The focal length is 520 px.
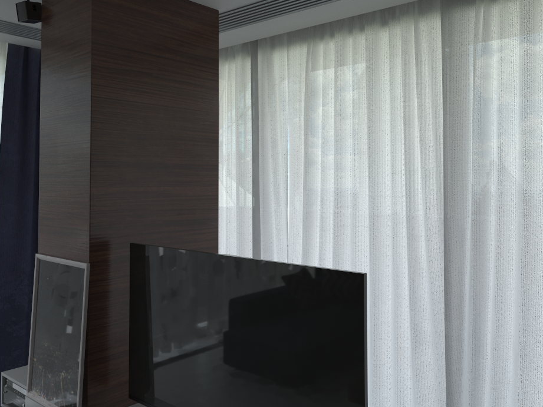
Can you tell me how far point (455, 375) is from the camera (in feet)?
9.24

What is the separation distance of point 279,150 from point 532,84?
1.66m

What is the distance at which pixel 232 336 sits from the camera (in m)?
1.98

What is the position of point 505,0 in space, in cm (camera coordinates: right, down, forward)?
(117, -102, 255)

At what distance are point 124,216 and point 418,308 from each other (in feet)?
5.45

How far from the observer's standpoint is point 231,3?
2.80 m

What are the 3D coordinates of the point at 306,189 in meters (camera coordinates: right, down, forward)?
(0.23, -0.09, 3.36)

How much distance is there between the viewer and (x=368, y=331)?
3211mm

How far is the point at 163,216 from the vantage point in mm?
2662

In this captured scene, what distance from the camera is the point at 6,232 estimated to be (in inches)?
146

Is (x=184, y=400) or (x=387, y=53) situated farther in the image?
(x=387, y=53)

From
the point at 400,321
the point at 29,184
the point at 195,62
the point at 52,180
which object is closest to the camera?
the point at 52,180

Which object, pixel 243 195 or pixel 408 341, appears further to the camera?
pixel 243 195

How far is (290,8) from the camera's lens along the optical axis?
287 cm

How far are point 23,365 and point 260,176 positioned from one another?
217 cm

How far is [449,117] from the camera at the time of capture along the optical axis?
2.75 m

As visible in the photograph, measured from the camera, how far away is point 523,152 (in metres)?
2.48

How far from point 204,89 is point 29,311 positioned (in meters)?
2.26

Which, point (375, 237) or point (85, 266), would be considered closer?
point (85, 266)

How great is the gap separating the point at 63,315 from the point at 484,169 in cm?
217

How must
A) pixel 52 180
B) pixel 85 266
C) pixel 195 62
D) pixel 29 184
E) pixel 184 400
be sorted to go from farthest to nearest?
pixel 29 184 → pixel 195 62 → pixel 52 180 → pixel 85 266 → pixel 184 400

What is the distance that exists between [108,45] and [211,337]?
1.40 m

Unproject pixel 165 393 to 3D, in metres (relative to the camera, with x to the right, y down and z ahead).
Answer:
(-0.44, 0.80, 2.26)
